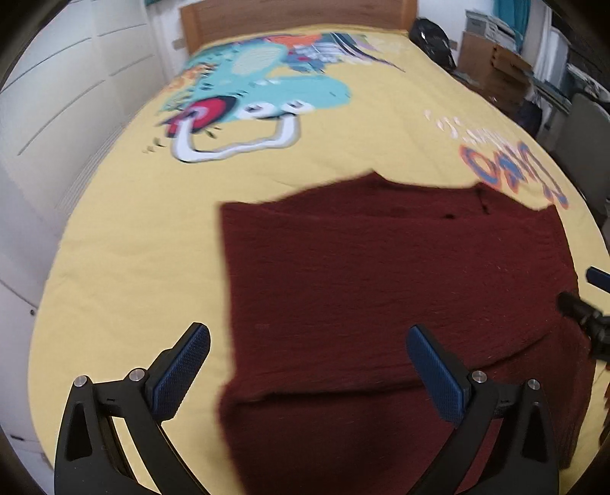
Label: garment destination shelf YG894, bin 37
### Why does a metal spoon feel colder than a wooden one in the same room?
Metal conducts heat away from your skin faster than wood does.

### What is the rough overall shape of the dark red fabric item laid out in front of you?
Roughly rectangular

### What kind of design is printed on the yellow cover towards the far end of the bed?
A light blue cartoon character

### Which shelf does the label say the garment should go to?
The garment should go to shelf YG894.

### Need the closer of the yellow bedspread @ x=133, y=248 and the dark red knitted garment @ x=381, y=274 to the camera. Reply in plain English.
The dark red knitted garment is nearer the lens.

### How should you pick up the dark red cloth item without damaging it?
Pinch a thick fold of the fabric gently and lift it slowly so it doesn't snag or stretch.

